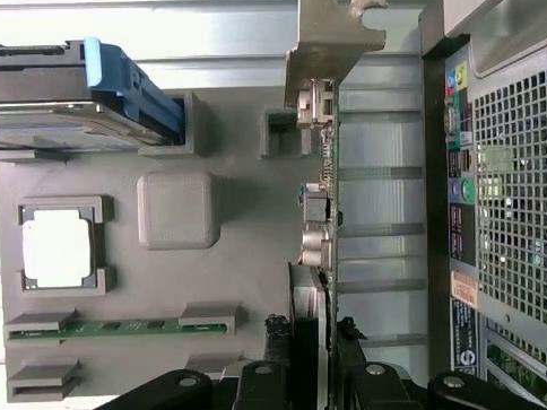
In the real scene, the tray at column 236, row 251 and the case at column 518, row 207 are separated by 17.5 centimeters, point to point.
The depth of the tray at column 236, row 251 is 30.7 centimeters.
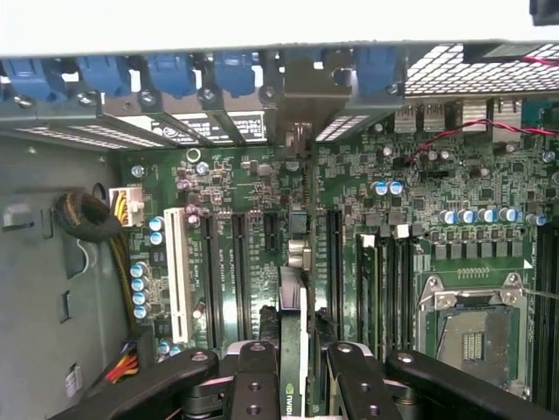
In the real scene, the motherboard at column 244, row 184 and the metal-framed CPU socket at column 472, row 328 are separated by 18.4 centimeters, point to point.
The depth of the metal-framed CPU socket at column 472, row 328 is 23.5 centimeters.
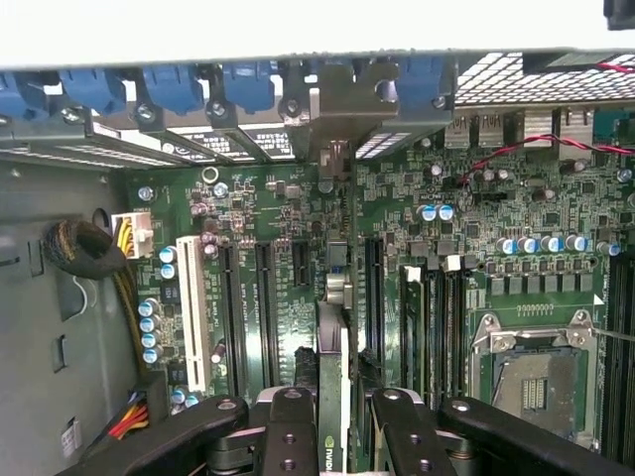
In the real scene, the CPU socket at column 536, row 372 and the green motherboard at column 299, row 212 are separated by 17.0 centimeters, point to point.
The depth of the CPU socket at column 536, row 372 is 23.1 centimeters.
